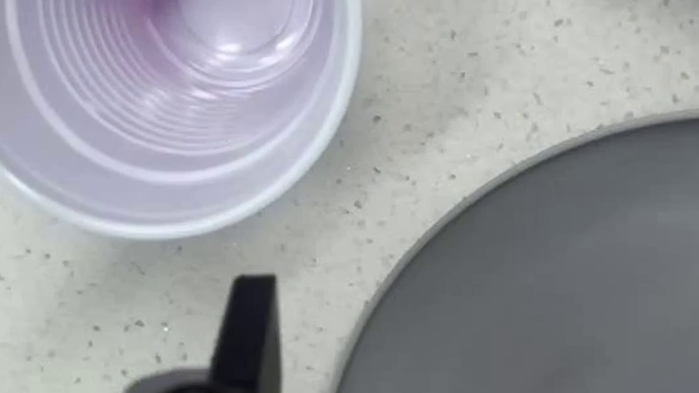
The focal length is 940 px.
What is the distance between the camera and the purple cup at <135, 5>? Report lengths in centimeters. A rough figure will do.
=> 29 cm from the camera.
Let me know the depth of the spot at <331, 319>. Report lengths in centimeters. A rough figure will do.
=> Roughly 33 cm.
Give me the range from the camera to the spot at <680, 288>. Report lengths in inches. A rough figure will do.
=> It's 13 in away.
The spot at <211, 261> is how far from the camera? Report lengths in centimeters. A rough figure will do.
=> 33 cm.
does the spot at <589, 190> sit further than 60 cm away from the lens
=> no
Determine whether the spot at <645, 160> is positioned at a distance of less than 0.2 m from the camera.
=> no
